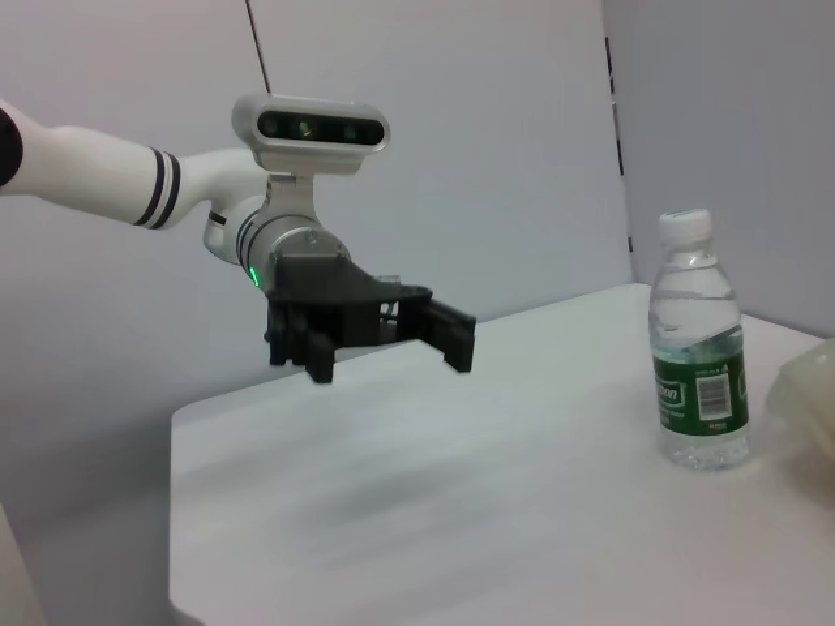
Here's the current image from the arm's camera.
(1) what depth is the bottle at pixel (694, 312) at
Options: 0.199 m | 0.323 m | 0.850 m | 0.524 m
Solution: 0.524 m
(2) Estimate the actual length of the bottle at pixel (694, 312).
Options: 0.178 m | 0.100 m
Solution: 0.178 m
